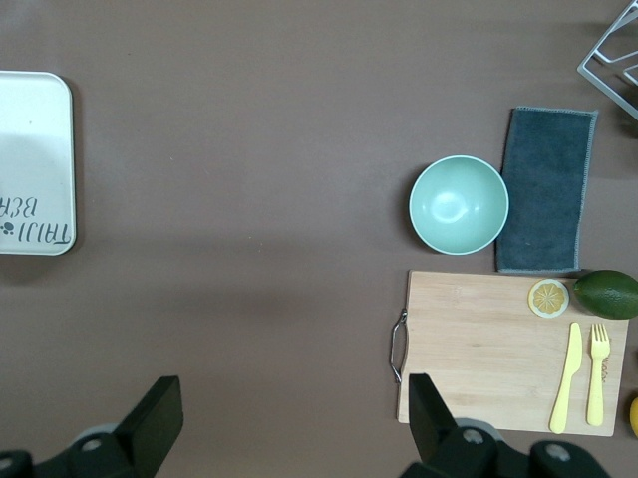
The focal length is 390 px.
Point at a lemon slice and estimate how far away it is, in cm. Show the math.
Location: (548, 299)
Opposite edges: (528, 298), (568, 298)
Size in the image = 568 - 528 = 40 px
Actual size ≈ 5.9 cm
Depth = focal length · actual size / size in the image = 390 · 5.9 / 40 = 57.5 cm
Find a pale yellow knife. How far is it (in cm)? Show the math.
Location: (574, 349)
Opposite edges: (557, 432), (579, 327)
Size in the image = √((579 - 557)² + (432 - 327)²) = 107 px
Actual size ≈ 16.5 cm
Depth = focal length · actual size / size in the image = 390 · 16.5 / 107 = 60.1 cm
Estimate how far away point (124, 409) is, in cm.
60.4
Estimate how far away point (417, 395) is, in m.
0.134
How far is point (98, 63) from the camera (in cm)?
55.7
